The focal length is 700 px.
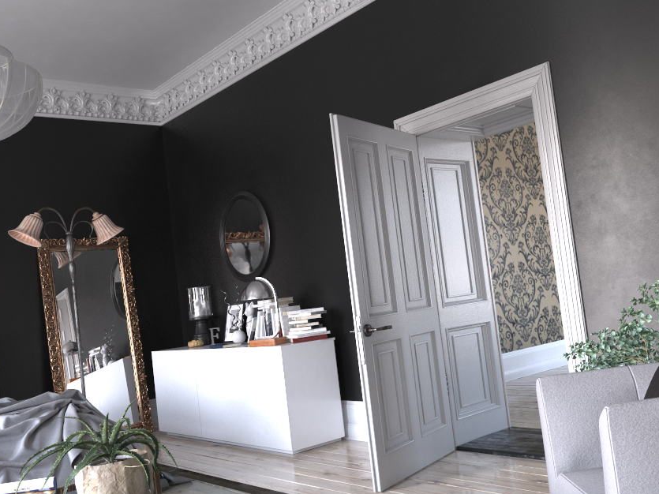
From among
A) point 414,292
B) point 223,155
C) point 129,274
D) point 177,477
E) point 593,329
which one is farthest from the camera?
point 129,274

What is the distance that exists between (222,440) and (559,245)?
3.71 meters

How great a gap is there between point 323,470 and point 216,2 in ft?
13.3

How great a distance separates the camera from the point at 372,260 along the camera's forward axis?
4577 millimetres

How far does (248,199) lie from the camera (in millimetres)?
7004

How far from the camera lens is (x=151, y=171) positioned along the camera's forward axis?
8339 millimetres

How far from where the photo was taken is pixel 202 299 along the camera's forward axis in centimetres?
750

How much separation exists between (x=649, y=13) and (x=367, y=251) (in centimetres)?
214

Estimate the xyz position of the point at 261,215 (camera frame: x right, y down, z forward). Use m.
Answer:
(-0.66, -0.30, 6.82)

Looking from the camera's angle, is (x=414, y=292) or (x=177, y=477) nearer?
(x=177, y=477)

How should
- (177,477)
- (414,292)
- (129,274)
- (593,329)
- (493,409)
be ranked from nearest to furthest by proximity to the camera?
(177,477)
(593,329)
(414,292)
(493,409)
(129,274)

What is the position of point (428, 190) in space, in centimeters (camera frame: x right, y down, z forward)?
(76, -43, 534)

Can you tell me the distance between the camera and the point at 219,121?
24.5ft

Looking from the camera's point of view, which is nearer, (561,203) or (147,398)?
(561,203)

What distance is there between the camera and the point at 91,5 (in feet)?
19.6

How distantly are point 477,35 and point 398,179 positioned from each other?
113 cm

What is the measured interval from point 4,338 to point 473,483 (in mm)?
5066

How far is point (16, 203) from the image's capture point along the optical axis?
7.34 metres

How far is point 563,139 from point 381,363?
182 centimetres

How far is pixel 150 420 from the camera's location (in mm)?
7710

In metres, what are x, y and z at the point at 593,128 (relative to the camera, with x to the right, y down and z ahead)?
(1.59, -0.71, 4.17)

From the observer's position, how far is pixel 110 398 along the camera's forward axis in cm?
750

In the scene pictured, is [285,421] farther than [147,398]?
No
